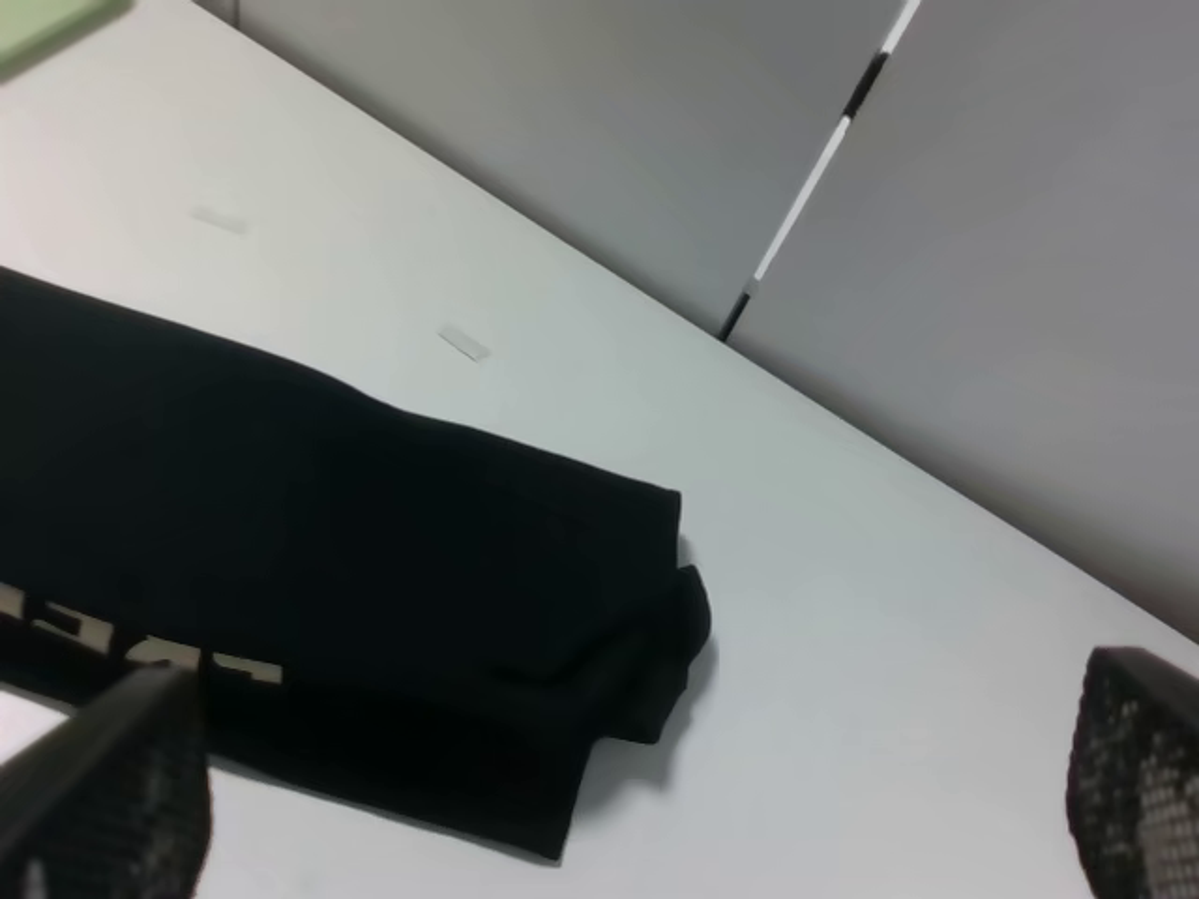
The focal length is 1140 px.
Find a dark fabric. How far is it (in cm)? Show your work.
Pixel: (473, 604)
Edge pixels: (248, 762), (372, 399)
Apparent span = sqrt((372 - 248)^2 + (762 - 399)^2) = 384 px
Real span: about 20.1 cm
Distance from the camera = focal length * real span / apparent span = 1140 * 20.1 / 384 = 59.7 cm
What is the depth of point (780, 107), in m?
0.626
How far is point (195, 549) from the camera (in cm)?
53.3
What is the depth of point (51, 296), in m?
0.602
